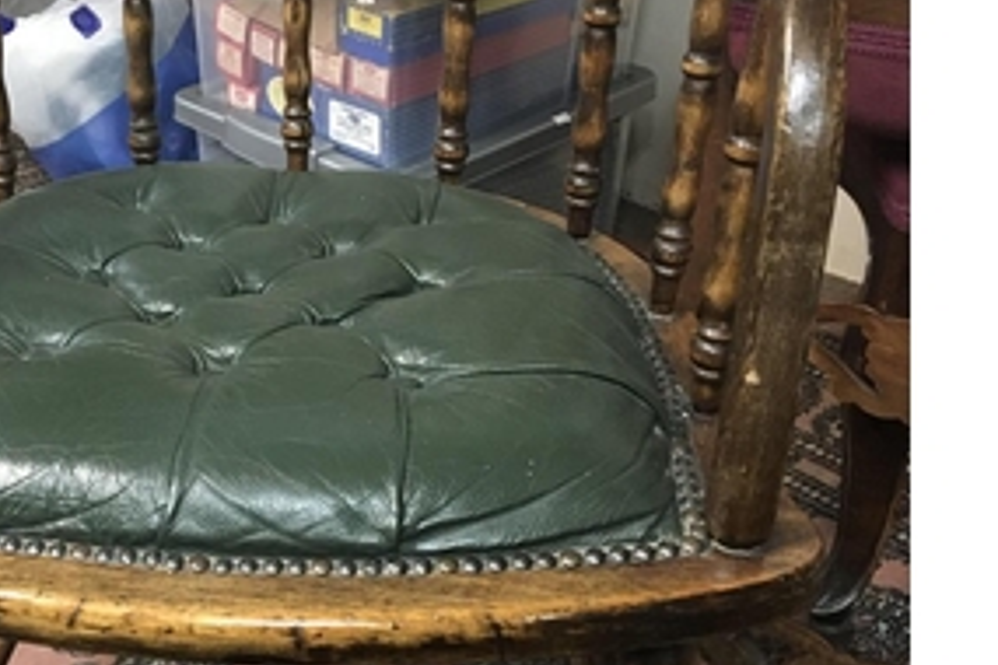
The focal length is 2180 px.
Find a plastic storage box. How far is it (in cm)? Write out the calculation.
Position in the image: (407, 29)
Edge pixels: (201, 57), (635, 1)
Size in the image = sqrt((635 - 201)^2 + (57 - 1)^2) = 438 px
Physical size: about 34.2 cm
Distance = focal length * physical size / size in the image = 2180 * 34.2 / 438 = 170.2 cm
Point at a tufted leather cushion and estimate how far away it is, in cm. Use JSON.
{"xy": [246, 376], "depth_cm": 94.2}
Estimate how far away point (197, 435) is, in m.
0.91
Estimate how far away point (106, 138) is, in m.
1.94
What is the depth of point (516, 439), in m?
0.90
